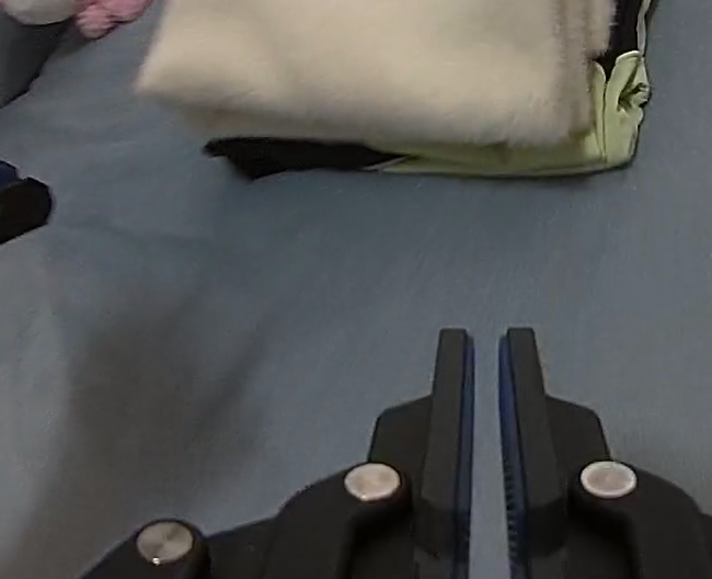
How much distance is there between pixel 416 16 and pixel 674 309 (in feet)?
0.60

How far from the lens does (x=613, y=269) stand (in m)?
0.28

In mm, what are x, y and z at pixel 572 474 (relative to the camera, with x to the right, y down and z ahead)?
(28, 26, 87)

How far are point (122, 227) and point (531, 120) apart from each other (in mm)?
331

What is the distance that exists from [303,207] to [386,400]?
136mm

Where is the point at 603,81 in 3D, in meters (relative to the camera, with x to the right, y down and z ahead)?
(0.116, -0.097, 0.292)

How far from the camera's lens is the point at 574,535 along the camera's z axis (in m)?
0.08

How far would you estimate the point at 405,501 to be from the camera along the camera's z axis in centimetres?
8.6

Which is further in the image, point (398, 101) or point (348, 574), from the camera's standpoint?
point (398, 101)

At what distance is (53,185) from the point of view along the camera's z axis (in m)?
0.58

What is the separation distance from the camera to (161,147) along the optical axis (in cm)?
50.7

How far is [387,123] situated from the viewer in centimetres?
32.1

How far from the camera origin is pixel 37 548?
39.0 cm

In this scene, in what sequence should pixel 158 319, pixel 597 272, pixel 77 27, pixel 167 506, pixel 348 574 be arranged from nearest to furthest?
1. pixel 348 574
2. pixel 597 272
3. pixel 167 506
4. pixel 158 319
5. pixel 77 27

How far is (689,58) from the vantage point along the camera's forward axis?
0.966ft

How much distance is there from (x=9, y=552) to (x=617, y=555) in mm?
458

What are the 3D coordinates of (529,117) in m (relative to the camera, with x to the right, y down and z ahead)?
(0.075, -0.074, 0.278)

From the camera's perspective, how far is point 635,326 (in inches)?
10.32

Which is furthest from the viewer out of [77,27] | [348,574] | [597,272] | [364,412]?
[77,27]

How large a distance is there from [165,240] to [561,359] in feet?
0.94

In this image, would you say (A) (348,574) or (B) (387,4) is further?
(B) (387,4)

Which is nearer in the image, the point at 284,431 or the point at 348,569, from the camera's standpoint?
the point at 348,569

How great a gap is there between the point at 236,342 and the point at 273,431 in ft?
0.20
